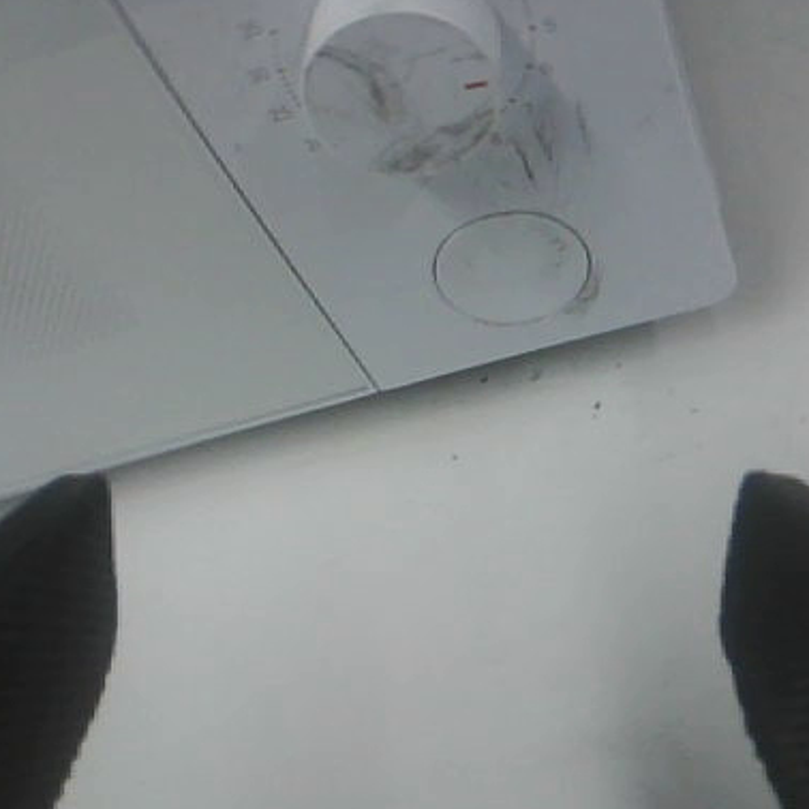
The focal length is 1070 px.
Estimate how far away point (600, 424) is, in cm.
26.2
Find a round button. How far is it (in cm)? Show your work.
Pixel: (516, 266)
Opposite edges: (435, 268), (589, 268)
Size in the image = 589 - 435 = 154 px
Actual size ≈ 3.5 cm
Distance = focal length × actual size / size in the image = 1070 × 3.5 / 154 = 24.3 cm
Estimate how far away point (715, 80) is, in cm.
33.9
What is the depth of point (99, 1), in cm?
19.7
